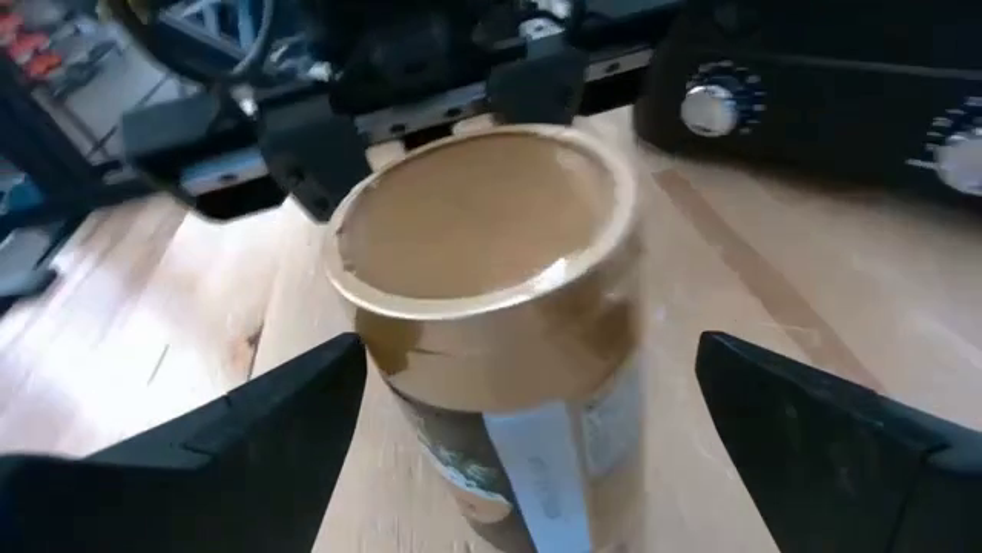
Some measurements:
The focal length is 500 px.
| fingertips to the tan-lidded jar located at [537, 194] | 1.4 inches |
